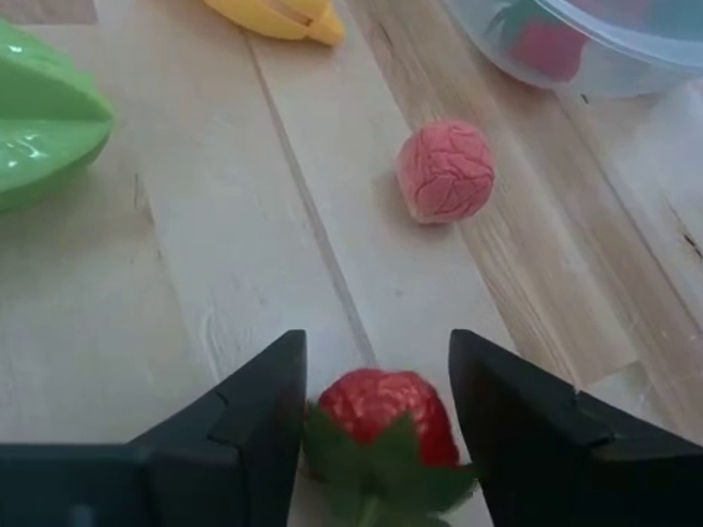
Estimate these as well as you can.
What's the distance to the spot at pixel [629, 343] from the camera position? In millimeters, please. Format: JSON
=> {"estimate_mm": 157}
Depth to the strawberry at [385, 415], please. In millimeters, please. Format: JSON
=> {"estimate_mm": 96}
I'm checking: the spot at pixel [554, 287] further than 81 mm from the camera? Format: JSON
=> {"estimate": true}
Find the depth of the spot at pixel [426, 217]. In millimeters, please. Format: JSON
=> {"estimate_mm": 139}
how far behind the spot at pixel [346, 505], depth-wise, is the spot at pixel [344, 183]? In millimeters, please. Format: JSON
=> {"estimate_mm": 43}
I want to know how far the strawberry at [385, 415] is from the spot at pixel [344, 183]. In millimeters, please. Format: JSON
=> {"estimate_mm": 73}
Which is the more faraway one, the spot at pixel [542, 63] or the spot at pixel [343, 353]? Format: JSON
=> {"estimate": "spot at pixel [542, 63]"}
